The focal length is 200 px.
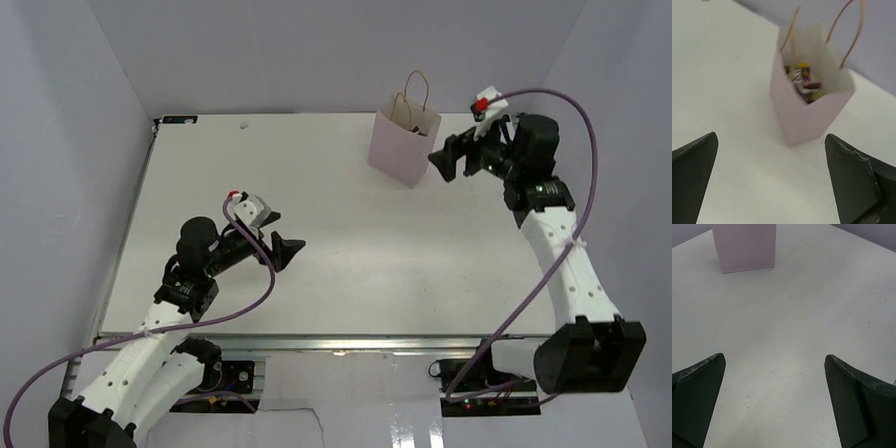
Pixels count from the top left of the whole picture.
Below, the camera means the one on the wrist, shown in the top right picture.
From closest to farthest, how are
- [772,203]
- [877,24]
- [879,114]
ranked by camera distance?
[772,203] → [877,24] → [879,114]

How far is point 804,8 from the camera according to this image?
0.534m

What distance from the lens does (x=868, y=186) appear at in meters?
0.079

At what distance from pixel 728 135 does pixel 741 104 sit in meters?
0.083

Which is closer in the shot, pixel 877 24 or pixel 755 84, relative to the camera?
pixel 877 24

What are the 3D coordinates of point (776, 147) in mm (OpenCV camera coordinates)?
(-16, 80, 454)

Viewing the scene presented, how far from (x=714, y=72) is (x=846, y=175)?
0.497 metres

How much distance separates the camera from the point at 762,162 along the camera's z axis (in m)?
0.437

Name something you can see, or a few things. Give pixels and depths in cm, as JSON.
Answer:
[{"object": "snacks", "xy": [804, 83], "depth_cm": 33.0}]

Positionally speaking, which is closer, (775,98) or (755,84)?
(775,98)

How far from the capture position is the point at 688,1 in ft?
2.105

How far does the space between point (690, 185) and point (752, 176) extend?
0.334 metres

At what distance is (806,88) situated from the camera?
328mm

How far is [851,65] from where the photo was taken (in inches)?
22.36

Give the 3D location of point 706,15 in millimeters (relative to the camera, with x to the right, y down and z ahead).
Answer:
(-239, -298, 619)

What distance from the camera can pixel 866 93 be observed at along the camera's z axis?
54.0 cm

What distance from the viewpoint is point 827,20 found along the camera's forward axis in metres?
0.517

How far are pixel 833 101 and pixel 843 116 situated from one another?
21.8cm
